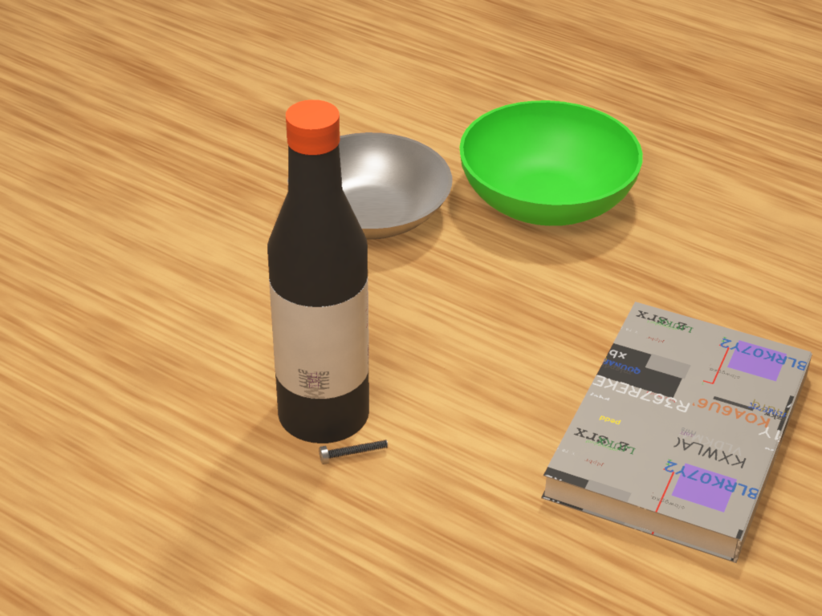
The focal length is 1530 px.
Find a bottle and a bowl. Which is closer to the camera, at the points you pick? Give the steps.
Bottle: pixel (319, 287), depth: about 89.8 cm
Bowl: pixel (550, 161), depth: about 121.4 cm
Compare the depths: 89.8 < 121.4
Answer: bottle
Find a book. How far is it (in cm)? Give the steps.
Position in the image: (679, 431)
Edge pixels: (586, 395), (775, 458)
Size in pixels = sqrt((775 - 586)^2 + (458 - 395)^2) = 199 px
True size: about 12.5 cm
Distance = focal length * true size / size in pixels = 1530 * 12.5 / 199 = 96.1 cm
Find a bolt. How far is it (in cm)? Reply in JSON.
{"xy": [350, 450], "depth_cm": 96.8}
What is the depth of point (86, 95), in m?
1.292
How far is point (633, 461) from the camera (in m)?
0.944
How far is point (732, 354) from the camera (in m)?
1.020
